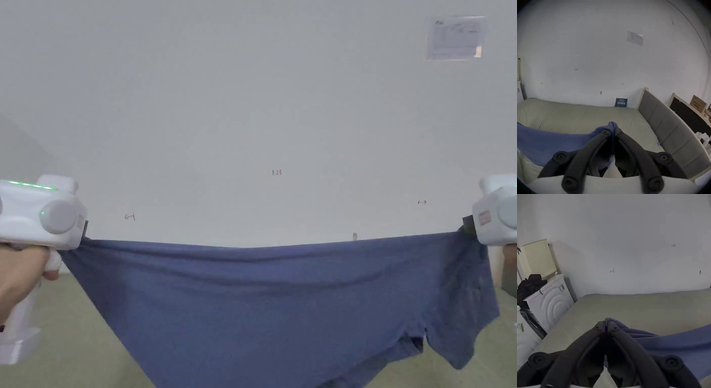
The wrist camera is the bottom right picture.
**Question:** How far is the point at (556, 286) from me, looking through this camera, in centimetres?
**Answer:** 91.3 centimetres.

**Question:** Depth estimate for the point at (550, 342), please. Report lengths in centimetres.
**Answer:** 56.5 centimetres.

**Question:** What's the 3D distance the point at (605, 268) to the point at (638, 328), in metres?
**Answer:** 0.666 metres.

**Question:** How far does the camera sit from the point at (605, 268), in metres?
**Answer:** 0.972 metres.

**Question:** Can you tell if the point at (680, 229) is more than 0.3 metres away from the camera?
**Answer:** Yep.

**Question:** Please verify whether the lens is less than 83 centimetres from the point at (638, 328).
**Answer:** Yep.

